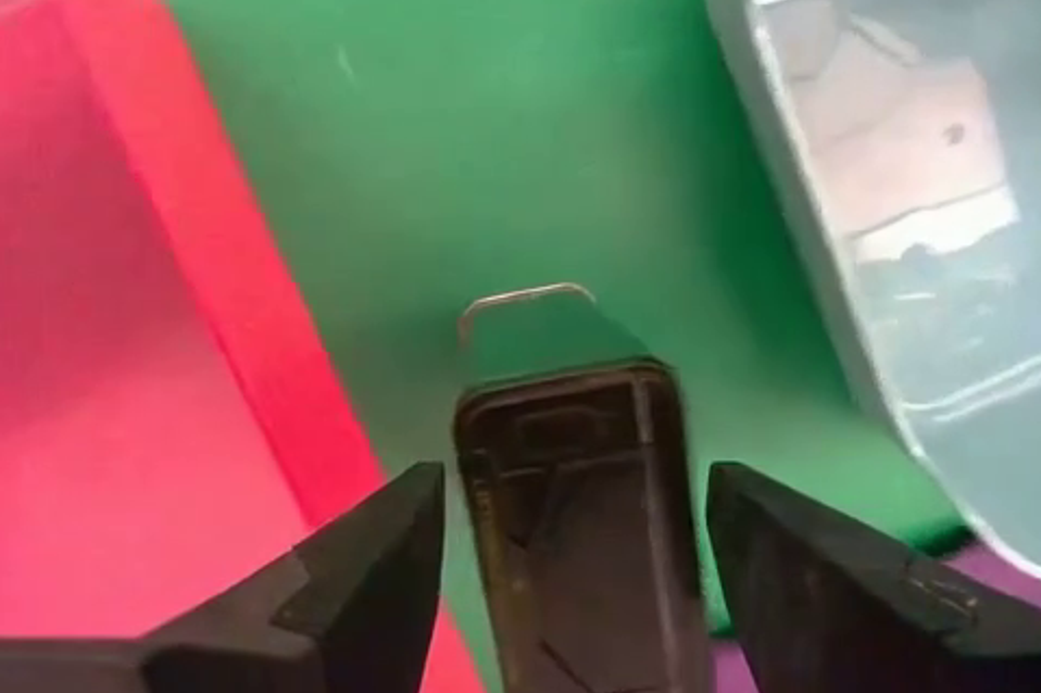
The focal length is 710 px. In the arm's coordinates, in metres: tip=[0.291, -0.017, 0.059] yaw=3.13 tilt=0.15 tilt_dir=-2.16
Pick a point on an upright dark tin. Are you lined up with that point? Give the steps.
Upright dark tin: at (579, 522)
Going straight down, the gripper lands at: (580, 489)
Offset right in the image ≈ 0.000 m
Offset up in the image ≈ -0.005 m
Image right, in the arm's axes = (cos(yaw), sin(yaw)) = (cos(3.13), sin(3.13)) = (-1.000, 0.012)
Image up, in the arm's axes = (-sin(yaw), cos(yaw)) = (-0.012, -1.000)
Move = offset right × image right + offset up × image up = 0.000 × (-1.000, 0.012) + (-0.005) × (-0.012, -1.000) = (0.000, 0.005) m
Goal = tip + move = (0.291, -0.017) + (0.000, 0.005) = (0.291, -0.012) m
Distance to move = √(0.000² + 0.005²) = 0.005 m
Lined up (within 0.02 m)? 0.005 < 0.02, so yes
